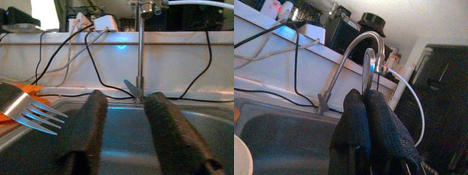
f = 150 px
In the comparison between the spot at pixel 271,56 and the spot at pixel 342,57, the closer to the camera is the spot at pixel 271,56.
Going straight from the spot at pixel 310,110 to the spot at pixel 271,56 covers 22 cm.
The depth of the spot at pixel 393,126 is 6 cm.
From the look of it, the spot at pixel 279,138 is 45 cm from the camera.
From the lens, the spot at pixel 310,110 is about 54 cm away.
